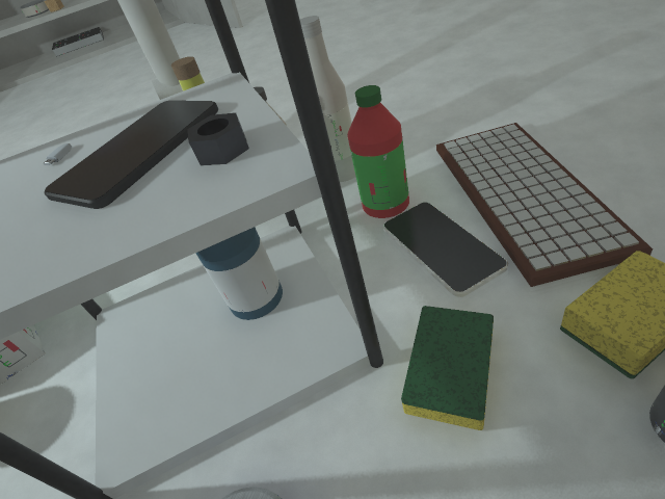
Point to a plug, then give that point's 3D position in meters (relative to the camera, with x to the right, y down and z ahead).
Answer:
(57,154), at (-0.244, -0.084, 0.379)

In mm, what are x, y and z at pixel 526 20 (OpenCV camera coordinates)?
(445, -527, 980)

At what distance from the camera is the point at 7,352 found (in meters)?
0.51

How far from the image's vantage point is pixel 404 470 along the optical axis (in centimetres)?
35.7

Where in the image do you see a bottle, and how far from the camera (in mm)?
(378, 156), 524 mm

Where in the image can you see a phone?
(129,155)

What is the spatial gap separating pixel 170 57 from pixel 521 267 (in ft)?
1.89

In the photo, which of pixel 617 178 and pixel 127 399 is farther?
pixel 617 178

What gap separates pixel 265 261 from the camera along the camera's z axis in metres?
0.46

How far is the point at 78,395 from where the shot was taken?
48.6cm

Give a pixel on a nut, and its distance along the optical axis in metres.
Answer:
(219,142), 0.301 metres

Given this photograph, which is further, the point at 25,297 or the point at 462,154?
the point at 462,154

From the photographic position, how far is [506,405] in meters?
0.38

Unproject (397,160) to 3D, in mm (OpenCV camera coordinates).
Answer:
(82, -112, 538)

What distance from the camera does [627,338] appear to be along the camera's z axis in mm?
361

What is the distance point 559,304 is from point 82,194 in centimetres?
44.4

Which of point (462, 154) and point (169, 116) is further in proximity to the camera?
point (462, 154)

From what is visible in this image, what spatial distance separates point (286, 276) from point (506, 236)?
0.876 ft

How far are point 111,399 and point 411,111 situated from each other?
0.66m

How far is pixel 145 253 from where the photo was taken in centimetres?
26.0

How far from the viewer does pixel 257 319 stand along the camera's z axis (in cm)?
48.7
